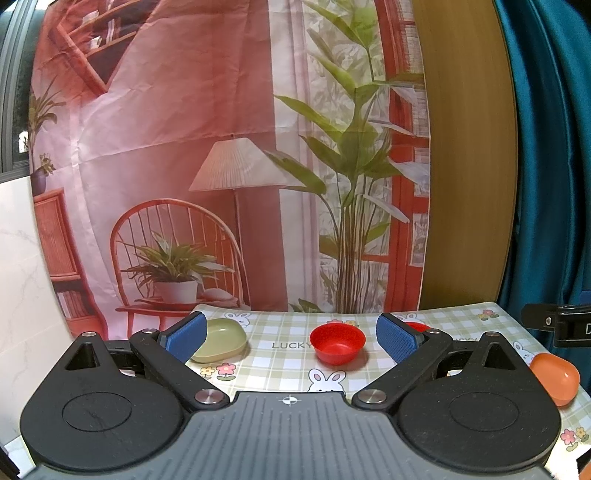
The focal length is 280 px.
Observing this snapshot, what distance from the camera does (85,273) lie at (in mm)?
711

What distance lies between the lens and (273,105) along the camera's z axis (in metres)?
0.557

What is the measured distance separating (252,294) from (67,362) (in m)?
0.708

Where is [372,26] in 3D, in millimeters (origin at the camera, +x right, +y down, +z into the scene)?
(199, -542, 473)

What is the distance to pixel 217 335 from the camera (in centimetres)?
61.5

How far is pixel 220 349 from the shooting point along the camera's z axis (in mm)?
572

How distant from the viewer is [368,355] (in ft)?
1.806

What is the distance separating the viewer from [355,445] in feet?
0.153

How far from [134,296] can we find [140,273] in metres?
0.096

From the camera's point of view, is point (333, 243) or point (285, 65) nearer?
point (285, 65)

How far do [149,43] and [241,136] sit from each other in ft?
1.214

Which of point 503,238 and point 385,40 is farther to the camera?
point 503,238

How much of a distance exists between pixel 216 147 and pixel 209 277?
34.8 centimetres

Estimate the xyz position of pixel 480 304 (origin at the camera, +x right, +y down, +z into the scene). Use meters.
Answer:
(0.570, 0.141, 0.683)

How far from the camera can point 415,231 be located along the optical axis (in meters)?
0.647

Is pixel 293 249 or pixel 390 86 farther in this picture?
pixel 293 249

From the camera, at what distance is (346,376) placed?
50.2 centimetres

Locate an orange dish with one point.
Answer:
[554,377]
